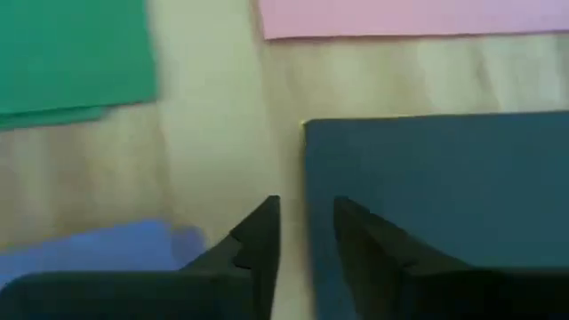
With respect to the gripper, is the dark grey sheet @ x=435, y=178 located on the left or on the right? Relative to the gripper, the dark grey sheet @ x=435, y=178 is on the right.
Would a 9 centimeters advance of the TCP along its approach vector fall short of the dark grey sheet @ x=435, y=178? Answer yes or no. No.
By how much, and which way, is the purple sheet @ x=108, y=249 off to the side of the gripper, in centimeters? The left-right offset of the purple sheet @ x=108, y=249 with respect to the end effector is 7.2 centimeters left.
